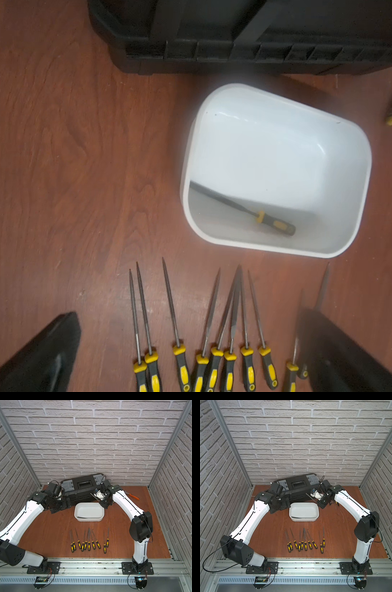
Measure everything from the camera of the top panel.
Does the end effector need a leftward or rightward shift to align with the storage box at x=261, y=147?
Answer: right
